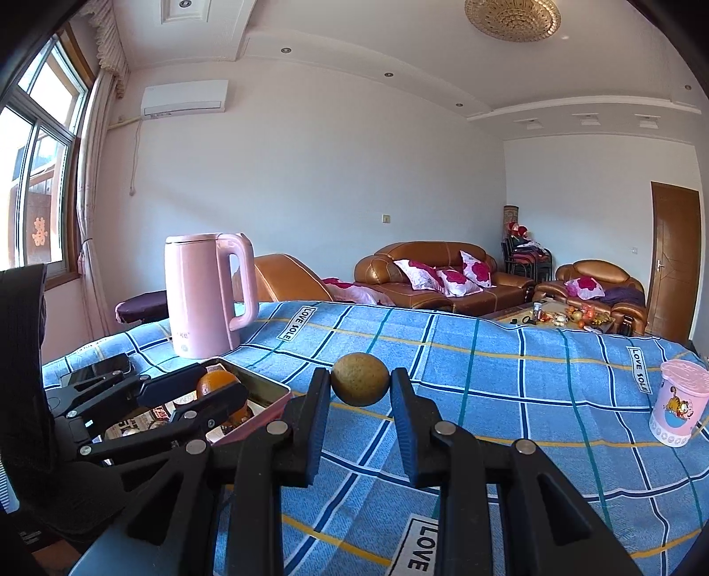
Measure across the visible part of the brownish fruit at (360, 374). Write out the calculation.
Physical size ≈ 2.4 cm
Edge pixels: (360, 352), (360, 406)
Size in pixels = 406 - 352 = 54 px
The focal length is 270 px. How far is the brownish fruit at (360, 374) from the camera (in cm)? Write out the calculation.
Depth = focal length × physical size / size in pixels = 270 × 2.4 / 54 = 12.0 cm
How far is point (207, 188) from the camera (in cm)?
188.4
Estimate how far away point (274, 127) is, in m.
2.021
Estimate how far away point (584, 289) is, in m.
2.284
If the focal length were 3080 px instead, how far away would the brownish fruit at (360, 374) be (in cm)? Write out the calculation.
Depth = focal length × physical size / size in pixels = 3080 × 2.4 / 54 = 136.9 cm
